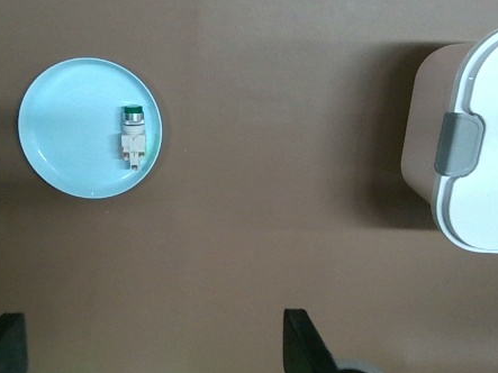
* **the light blue plate at (72, 106) horizontal offset from tool tip:** 5.4 inches left
* **end effector to the light blue plate at (72, 106) axial:** 16.3 inches
* **the light blue plate at (72, 106) up/down from approach axis (gripper frame):** 3.6 inches up
